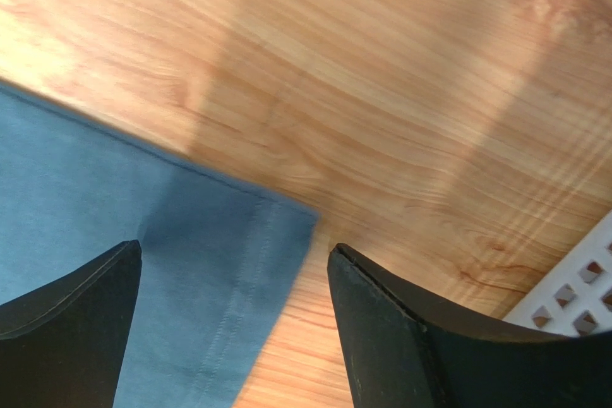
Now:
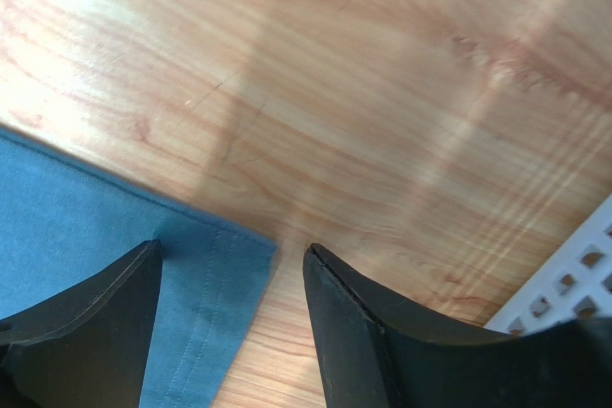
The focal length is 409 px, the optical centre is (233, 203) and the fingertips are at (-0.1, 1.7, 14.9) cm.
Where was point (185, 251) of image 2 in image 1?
[223, 222]
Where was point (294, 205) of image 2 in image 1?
[337, 172]
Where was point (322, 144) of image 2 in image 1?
[368, 105]
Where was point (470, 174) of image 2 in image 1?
[520, 134]
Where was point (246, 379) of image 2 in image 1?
[280, 354]
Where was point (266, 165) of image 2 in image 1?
[309, 130]
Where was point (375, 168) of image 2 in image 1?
[422, 130]
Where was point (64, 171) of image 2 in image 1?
[98, 140]
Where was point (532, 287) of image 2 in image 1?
[580, 253]
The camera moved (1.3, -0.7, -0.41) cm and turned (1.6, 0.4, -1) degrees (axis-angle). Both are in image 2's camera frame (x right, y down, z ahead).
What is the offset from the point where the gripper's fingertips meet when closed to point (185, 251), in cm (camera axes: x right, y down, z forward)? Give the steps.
Same point in image 1: (223, 222)
Lens distortion: small
With the camera's turn undone = (223, 222) rotated by (-1.6, -0.4, 1) degrees = (220, 233)
Disparity in x = 220 - 185 = 35 px
Pixels from centre = 220 - 233 = -13 px
Depth = (focal length * move right - pixels from centre * move ahead) / disparity = (409 * 1.3 - (-13) * (-0.41)) / 35 = (531.7 - 5.33) / 35 = 526.37 / 35 = 15.0 cm
Right of the camera = (x - centre x) * depth / focal length = (185 - 233) * 15.0 / 409 = -1.8 cm
Down from the camera = (y - centre y) * depth / focal length = (251 - 203) * 15.0 / 409 = 1.8 cm
Offset = (right, down, depth) - fingertips = (-1.8, 1.8, 15.0) - (-0.1, 1.7, 14.9) = (-1.7, 0.1, 0.1) cm
Between the fingers? yes
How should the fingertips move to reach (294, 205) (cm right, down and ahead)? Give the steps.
Same point in image 1: (337, 172)
Lens distortion: small
With the camera's turn undone = (337, 172) rotated by (-1.6, -0.4, 1) degrees = (334, 185)
Disparity in x = 334 - 294 = 40 px
Pixels from centre = 334 - 233 = 101 px
Depth = (focal length * move right - pixels from centre * move ahead) / disparity = (409 * 1.3 - 101 * (-0.41)) / 40 = (531.7 - (-41.41)) / 40 = 573.11 / 40 = 14.3 cm
Right of the camera = (x - centre x) * depth / focal length = (294 - 233) * 14.3 / 409 = 2.1 cm
Down from the camera = (y - centre y) * depth / focal length = (205 - 203) * 14.3 / 409 = 0.1 cm
Offset = (right, down, depth) - fingertips = (2.1, 0.1, 14.3) - (-0.1, 1.7, 14.9) = (2.2, -1.6, -0.6) cm
Between the fingers? maybe
